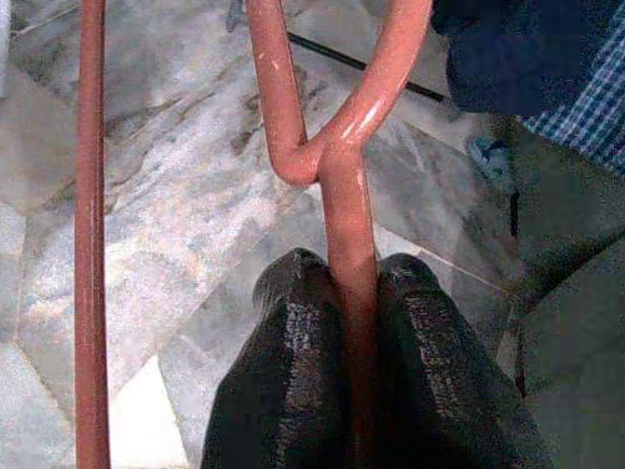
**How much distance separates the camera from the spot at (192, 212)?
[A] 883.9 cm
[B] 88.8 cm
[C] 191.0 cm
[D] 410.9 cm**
[B] 88.8 cm

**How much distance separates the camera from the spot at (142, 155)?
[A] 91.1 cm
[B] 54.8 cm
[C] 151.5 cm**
[A] 91.1 cm

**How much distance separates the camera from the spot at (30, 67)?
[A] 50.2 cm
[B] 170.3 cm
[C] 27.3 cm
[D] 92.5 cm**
[D] 92.5 cm

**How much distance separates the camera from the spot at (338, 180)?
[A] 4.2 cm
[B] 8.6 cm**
[B] 8.6 cm

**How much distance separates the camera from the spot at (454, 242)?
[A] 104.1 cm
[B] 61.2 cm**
[A] 104.1 cm

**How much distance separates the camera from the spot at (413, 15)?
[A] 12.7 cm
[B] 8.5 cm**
[B] 8.5 cm

